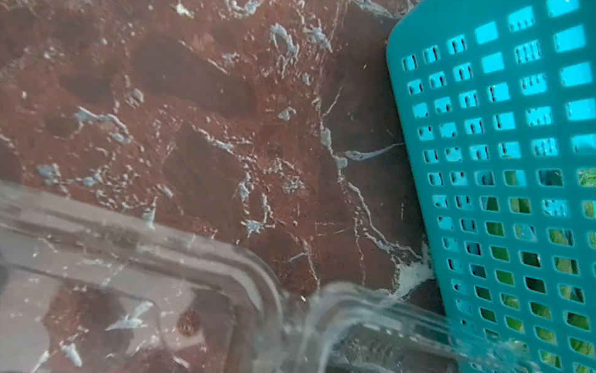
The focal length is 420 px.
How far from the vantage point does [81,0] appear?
0.450ft

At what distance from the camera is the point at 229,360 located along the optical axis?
6.47 inches

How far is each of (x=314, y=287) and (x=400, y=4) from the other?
0.150 m

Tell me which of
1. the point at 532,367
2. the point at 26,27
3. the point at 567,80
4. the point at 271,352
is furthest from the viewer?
the point at 532,367

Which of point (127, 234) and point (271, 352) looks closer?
point (127, 234)

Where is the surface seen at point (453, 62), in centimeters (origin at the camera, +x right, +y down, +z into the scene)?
(6.2, -4.8, 18.9)

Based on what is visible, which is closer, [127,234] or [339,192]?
[127,234]

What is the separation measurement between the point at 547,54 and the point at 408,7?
0.107m

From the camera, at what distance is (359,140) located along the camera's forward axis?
0.709 ft

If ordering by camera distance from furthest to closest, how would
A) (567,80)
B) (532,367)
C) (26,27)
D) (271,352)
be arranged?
(532,367)
(271,352)
(567,80)
(26,27)

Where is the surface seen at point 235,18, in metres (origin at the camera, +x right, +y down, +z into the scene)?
(-0.028, -0.066, 0.175)

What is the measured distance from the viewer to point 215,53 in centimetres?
16.9

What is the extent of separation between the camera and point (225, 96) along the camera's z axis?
0.560ft

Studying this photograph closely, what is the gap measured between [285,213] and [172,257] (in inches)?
2.20

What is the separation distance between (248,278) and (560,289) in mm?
120

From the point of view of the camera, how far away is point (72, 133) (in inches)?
5.22

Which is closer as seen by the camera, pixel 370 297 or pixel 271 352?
pixel 271 352

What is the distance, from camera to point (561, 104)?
6.04 inches

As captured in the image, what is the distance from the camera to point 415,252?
238 mm

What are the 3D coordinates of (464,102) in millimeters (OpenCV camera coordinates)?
(67, -32, 190)

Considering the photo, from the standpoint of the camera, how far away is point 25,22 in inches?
4.94

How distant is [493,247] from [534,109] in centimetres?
6.2

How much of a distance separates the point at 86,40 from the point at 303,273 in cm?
12.5
